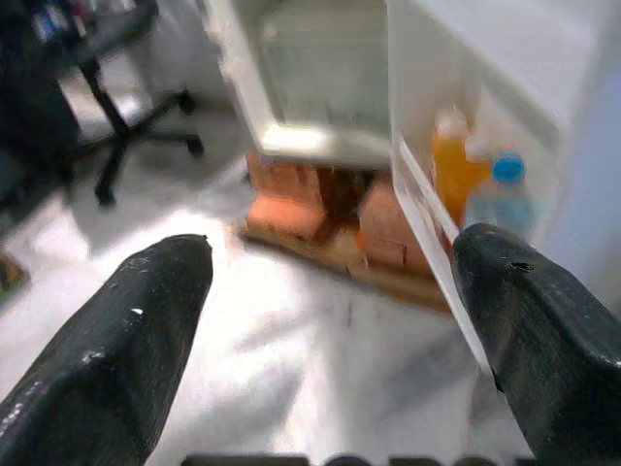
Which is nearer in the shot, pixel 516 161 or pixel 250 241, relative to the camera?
pixel 516 161

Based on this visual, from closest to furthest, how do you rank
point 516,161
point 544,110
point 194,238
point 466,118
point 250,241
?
point 194,238
point 544,110
point 516,161
point 466,118
point 250,241

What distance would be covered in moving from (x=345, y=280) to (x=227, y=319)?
29.1 centimetres

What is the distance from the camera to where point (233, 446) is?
0.752 m

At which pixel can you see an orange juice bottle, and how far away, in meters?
[449,161], 0.500 meters

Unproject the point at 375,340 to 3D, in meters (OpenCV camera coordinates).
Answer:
(0.131, 0.227, 0.834)

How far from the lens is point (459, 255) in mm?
98

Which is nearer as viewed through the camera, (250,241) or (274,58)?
(274,58)

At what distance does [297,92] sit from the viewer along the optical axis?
0.867m

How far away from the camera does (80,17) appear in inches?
39.39

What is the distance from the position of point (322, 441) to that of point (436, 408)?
21.9 centimetres

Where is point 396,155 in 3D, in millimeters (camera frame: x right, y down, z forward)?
(127, -117, 603)

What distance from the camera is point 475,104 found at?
463 millimetres

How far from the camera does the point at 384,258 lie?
856 millimetres

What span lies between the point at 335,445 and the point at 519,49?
68.8 cm

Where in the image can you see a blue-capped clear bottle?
[503, 195]

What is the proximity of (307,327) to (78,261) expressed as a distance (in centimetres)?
74.9

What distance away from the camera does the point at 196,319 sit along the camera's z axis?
91 millimetres

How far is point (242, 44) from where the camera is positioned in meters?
0.797
